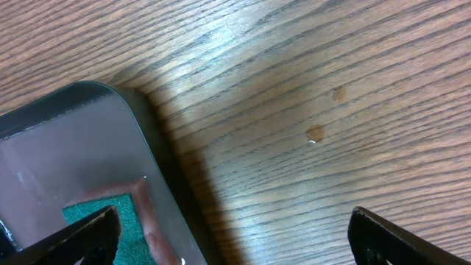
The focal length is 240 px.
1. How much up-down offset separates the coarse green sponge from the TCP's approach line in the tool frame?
In the tool frame, the coarse green sponge's up/down displacement from the approach line is 8.2 centimetres down.
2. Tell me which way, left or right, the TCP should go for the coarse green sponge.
To grasp the coarse green sponge, the jaws have to slide left.
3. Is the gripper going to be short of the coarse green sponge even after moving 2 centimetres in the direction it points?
Yes
